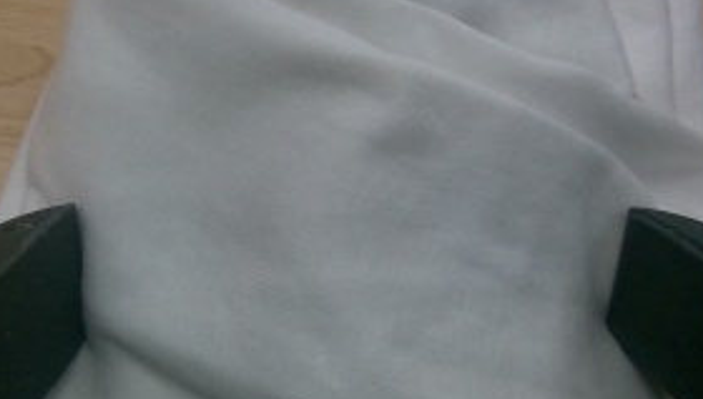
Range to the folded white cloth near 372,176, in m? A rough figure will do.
0.08 m
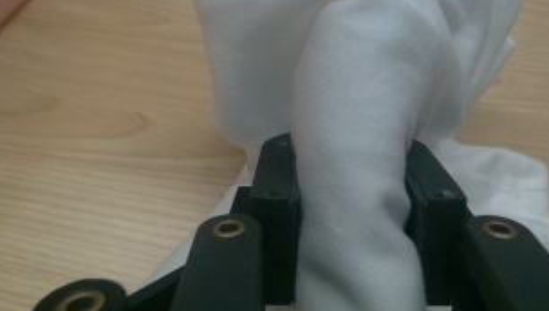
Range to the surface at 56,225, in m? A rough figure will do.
0.14 m
